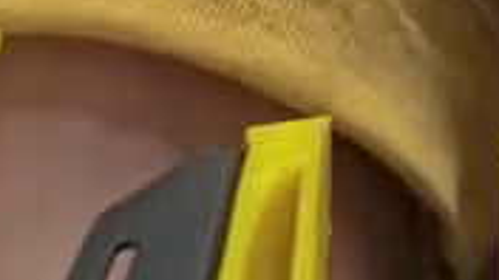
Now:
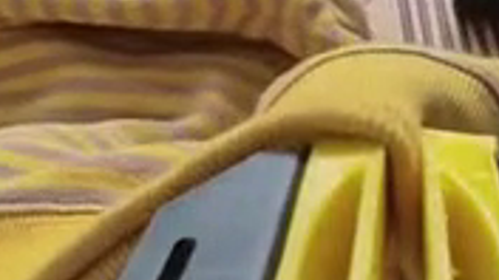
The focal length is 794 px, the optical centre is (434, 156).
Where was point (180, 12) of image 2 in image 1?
out of view
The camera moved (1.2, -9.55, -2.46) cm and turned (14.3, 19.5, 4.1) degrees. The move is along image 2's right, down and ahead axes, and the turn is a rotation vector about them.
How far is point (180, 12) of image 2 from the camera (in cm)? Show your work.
Same point in image 1: out of view, so can't triangulate
Depth ~ 40.8 cm
